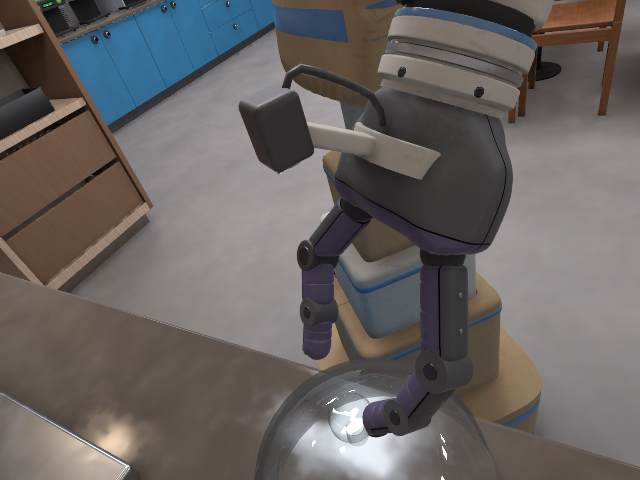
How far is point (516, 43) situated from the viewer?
0.513ft

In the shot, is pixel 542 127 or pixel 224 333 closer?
pixel 224 333

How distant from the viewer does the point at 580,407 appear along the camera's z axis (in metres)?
1.164

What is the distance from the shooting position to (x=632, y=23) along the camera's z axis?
3086mm

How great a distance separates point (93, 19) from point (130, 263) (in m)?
2.771

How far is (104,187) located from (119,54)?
226.9 centimetres

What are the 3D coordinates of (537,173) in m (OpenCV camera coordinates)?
(1.008, -0.308, 2.001)

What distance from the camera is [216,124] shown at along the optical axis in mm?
3510

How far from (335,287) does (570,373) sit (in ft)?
2.494

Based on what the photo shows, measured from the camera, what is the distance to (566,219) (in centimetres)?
172.6

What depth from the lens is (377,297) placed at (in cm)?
83.1

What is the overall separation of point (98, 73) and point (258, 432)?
4107 mm

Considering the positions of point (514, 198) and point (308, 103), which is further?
point (308, 103)

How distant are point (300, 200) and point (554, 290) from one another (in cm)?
129.0

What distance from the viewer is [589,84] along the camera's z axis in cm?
254.1

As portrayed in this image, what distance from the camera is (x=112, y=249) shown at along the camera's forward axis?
2.334m

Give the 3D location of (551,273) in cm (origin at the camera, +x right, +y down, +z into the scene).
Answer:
(82.3, 11.9, 153.5)

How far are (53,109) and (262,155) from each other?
7.352 ft

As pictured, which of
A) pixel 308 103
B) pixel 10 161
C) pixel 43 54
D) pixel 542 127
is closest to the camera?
pixel 10 161

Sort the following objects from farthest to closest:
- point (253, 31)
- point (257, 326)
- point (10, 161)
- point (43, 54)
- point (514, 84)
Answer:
point (253, 31)
point (43, 54)
point (10, 161)
point (257, 326)
point (514, 84)

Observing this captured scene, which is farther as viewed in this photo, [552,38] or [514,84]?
[552,38]

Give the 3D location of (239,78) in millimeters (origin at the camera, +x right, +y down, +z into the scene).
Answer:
(-817, -1639, 4380)

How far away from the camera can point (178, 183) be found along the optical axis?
2827 millimetres
